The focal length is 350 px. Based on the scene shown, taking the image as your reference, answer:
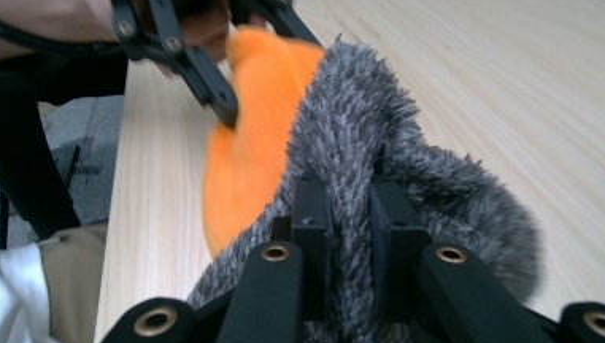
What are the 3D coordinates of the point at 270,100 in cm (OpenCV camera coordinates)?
(-1.3, -2.9, 14.3)

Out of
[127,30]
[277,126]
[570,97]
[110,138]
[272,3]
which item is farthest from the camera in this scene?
[110,138]

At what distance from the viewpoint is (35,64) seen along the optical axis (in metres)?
0.326

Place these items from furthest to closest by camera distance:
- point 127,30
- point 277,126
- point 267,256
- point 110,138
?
point 110,138, point 127,30, point 277,126, point 267,256

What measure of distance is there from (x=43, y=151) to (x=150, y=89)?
0.181 metres

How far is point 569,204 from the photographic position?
222mm

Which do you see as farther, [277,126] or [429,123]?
[429,123]

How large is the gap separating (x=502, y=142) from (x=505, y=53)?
0.145m

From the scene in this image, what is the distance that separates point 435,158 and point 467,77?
0.279 meters

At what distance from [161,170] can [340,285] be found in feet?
0.760

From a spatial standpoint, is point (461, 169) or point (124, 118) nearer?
point (461, 169)

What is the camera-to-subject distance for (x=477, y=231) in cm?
9.5

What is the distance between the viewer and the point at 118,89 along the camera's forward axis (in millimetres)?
1291

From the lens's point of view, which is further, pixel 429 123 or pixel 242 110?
pixel 429 123

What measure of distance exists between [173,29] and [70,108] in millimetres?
1747

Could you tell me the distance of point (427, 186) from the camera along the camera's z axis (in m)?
0.096

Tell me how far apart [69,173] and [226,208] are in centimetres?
139.2

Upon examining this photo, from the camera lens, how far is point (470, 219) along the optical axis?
9.6 centimetres

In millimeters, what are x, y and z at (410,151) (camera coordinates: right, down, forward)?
(29, -5, 94)

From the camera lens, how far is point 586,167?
0.791 ft

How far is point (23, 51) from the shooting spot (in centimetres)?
30.8

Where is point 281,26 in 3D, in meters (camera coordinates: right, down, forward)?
(-0.011, -0.076, 0.180)

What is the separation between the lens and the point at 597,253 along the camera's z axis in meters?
0.197
